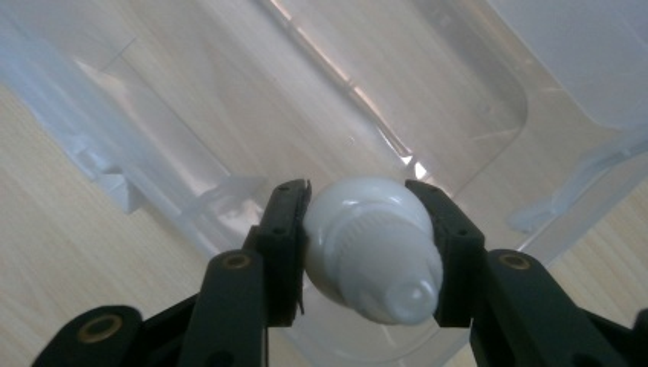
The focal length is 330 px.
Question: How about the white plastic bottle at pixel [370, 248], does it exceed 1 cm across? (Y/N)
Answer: Y

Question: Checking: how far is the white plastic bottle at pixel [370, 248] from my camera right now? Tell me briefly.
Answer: Roughly 6.7 cm from the viewpoint.

